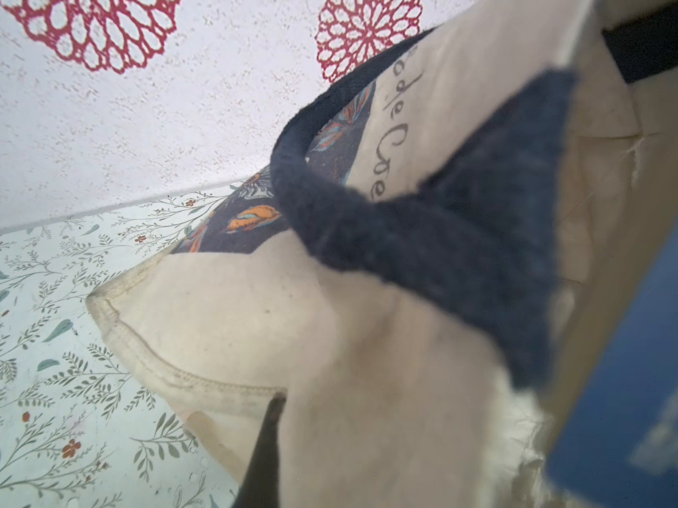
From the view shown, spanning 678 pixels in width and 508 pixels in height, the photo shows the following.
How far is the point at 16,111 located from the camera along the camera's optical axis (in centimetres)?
33.5

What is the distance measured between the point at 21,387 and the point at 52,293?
118 millimetres

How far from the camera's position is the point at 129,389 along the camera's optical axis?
258 mm

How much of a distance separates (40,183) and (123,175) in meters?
0.12

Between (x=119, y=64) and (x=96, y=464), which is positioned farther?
(x=119, y=64)

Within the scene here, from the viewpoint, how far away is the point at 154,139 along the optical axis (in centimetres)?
42.1

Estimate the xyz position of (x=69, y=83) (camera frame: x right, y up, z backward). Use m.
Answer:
(-0.365, 0.218, -0.339)

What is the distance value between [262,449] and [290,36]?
1.553 feet

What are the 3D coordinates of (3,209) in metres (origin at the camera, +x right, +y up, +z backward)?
(-0.556, 0.069, -0.401)

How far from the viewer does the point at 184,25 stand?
1.137 feet

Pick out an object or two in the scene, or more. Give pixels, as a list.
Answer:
- navy strap [420,236]

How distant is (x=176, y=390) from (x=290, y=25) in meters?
0.45

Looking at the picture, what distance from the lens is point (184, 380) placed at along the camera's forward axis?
0.11m

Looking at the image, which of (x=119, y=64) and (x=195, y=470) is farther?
(x=119, y=64)

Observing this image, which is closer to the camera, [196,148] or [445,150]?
[445,150]

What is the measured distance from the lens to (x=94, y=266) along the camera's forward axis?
1.161ft

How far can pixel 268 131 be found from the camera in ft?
1.56

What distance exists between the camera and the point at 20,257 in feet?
1.17
